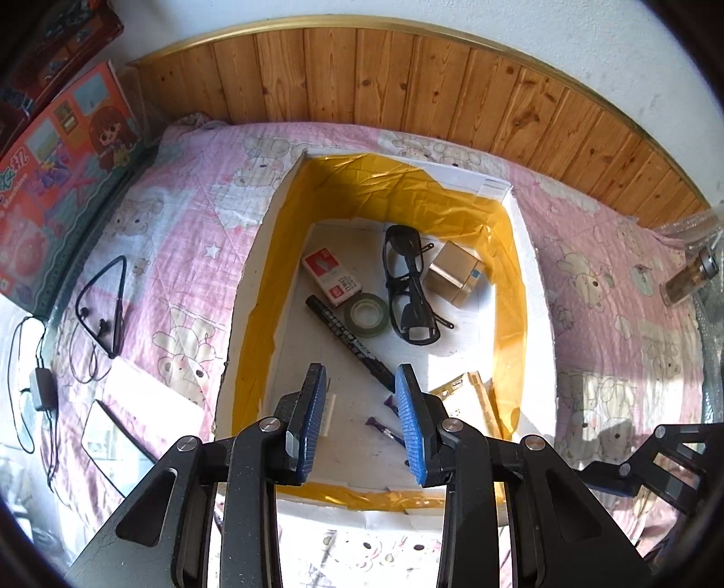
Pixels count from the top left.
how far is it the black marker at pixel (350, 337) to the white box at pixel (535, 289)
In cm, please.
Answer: Roughly 17.1 cm.
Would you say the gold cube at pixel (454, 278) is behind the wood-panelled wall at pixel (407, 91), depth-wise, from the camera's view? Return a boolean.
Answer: False
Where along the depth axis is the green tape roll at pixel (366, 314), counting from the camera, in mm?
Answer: Roughly 284 mm.
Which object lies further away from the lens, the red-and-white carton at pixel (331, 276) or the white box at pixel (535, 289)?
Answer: The red-and-white carton.
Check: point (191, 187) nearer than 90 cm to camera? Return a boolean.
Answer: True
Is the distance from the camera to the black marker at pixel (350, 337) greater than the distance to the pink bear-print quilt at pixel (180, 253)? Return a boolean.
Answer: False
